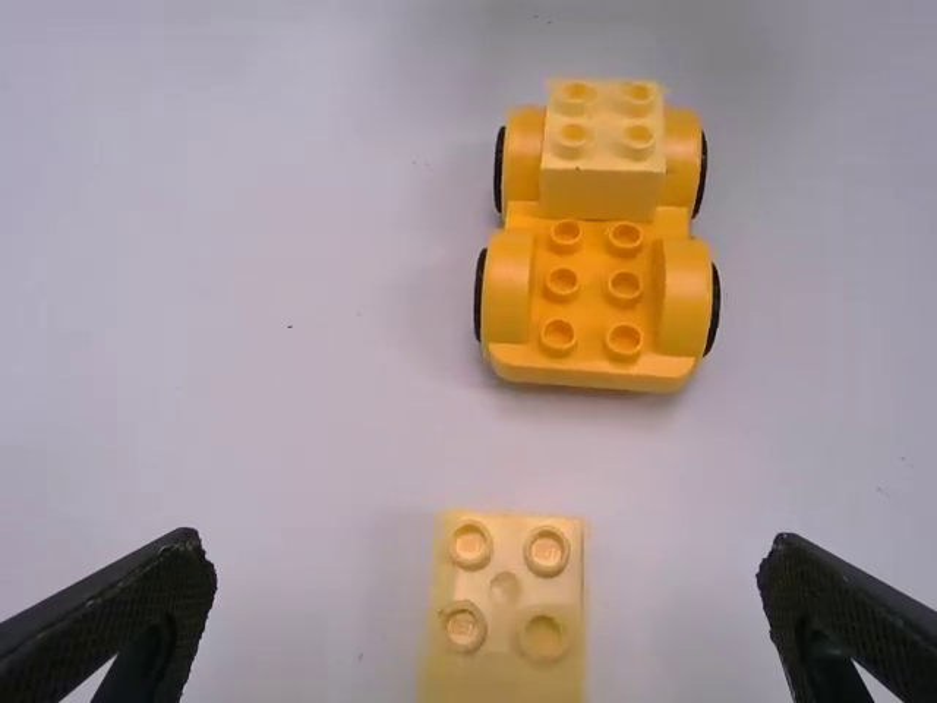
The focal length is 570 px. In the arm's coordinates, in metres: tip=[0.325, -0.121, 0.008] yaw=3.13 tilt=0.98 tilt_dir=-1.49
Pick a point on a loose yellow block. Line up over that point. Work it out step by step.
Loose yellow block: at (505, 652)
Where the gripper would land: (503, 587)
Error right in the picture ≈ 0.000 m
Error up in the picture ≈ -0.012 m
Picture right, in the arm's axes = (cos(yaw), sin(yaw)) = (cos(3.13), sin(3.13)) = (-1.000, 0.012)
Picture up, in the arm's axes = (-sin(yaw), cos(yaw)) = (-0.012, -1.000)
Move = error right × picture right + error up × picture up = 0.000 × (-1.000, 0.012) + (-0.012) × (-0.012, -1.000) = (0.000, 0.012) m
Target = tip + move = (0.325, -0.121) + (0.000, 0.012) = (0.325, -0.109) m
Distance to move = √(0.000² + 0.012²) = 0.012 m
Lined up to begin with (within 0.02 m)? 0.012 < 0.02, so yes
